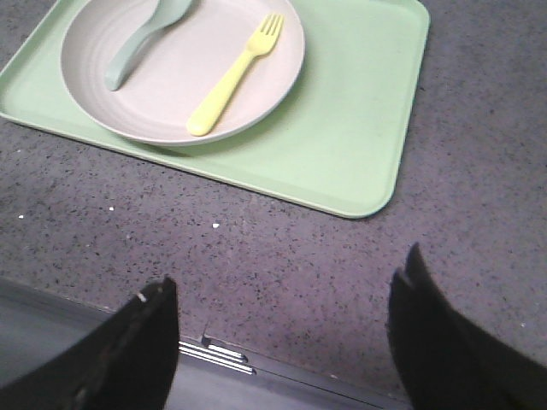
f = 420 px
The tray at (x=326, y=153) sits 26.5 centimetres from the gripper's fingertips.
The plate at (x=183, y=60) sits 35.2 centimetres from the gripper's fingertips.
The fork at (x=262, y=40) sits 35.7 centimetres from the gripper's fingertips.
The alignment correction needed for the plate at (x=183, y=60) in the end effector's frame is 9.2 centimetres left and 4.9 centimetres up.
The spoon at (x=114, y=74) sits 34.5 centimetres from the gripper's fingertips.
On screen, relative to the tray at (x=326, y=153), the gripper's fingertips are lower.
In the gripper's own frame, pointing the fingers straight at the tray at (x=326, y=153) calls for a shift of 4.3 centimetres right and 2.4 centimetres down.
